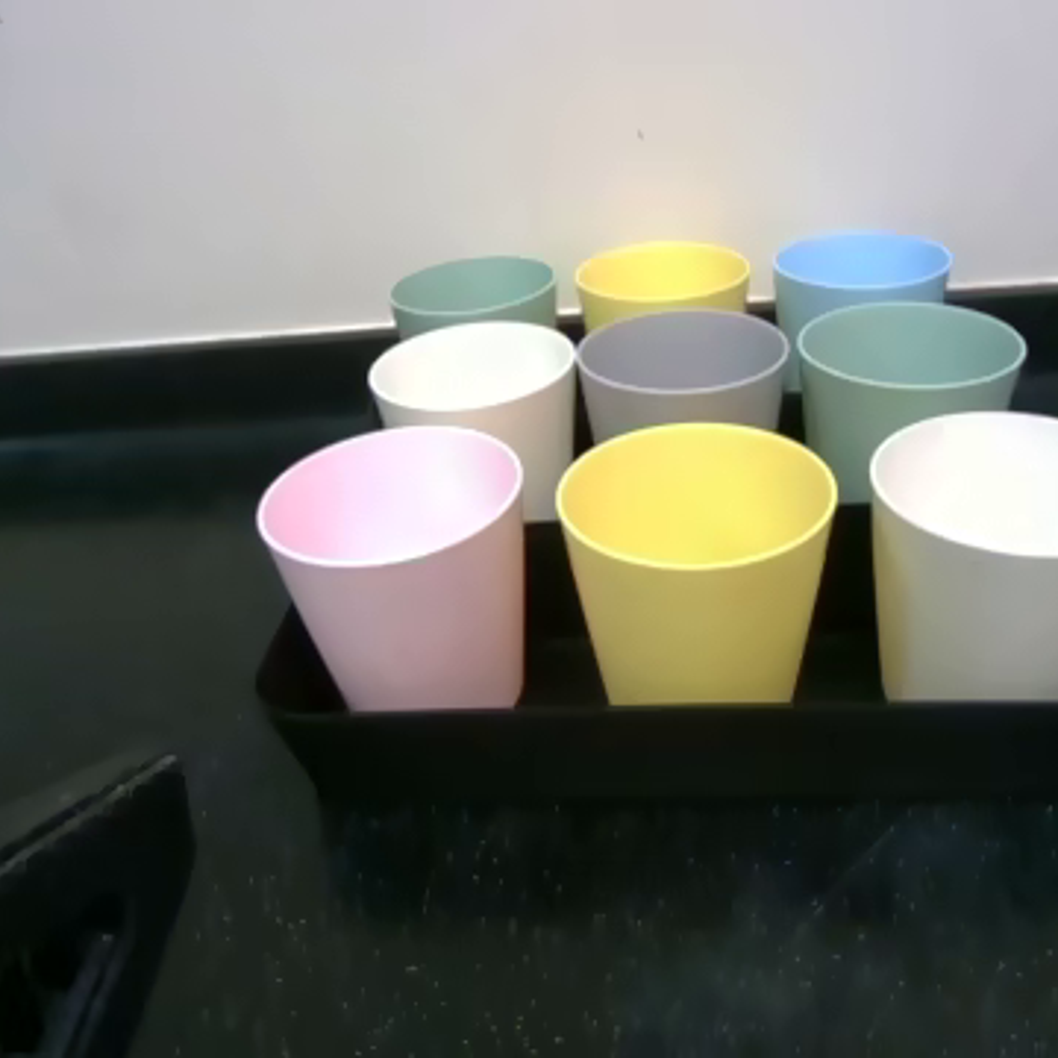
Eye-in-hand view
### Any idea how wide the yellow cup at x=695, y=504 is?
approx. 2.7 inches

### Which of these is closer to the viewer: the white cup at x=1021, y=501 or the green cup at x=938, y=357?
the white cup

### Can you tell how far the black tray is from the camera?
approx. 10.7 inches

